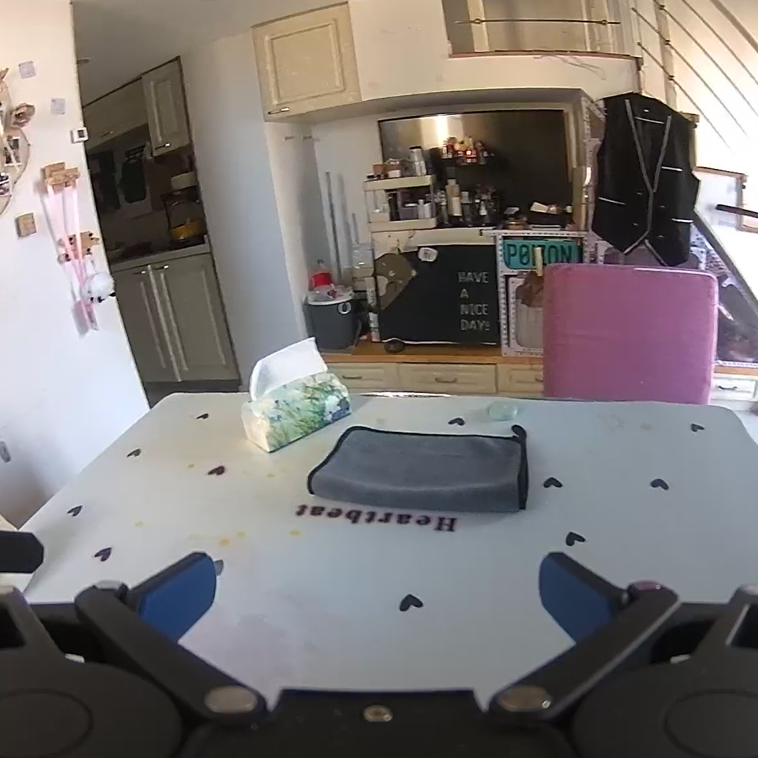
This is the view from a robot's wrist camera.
<question>Can I get the width of the tissue box? Round it. Say it as you would aloud.</question>
<answer>Ten centimetres.</answer>
<question>Along its longest axis, how long is the tissue box? Round it. Say it as you would aloud.</question>
<answer>Nineteen centimetres.</answer>
<question>closest to cam between the teal sign and the tissue box?</question>
<answer>The tissue box.</answer>
<question>In the actual world, the teal sign at (518, 251) is how far from the grey towel at (380, 469)? Round it. Say it as you would aloud.</question>
<answer>One hundred sixty-seven centimetres.</answer>
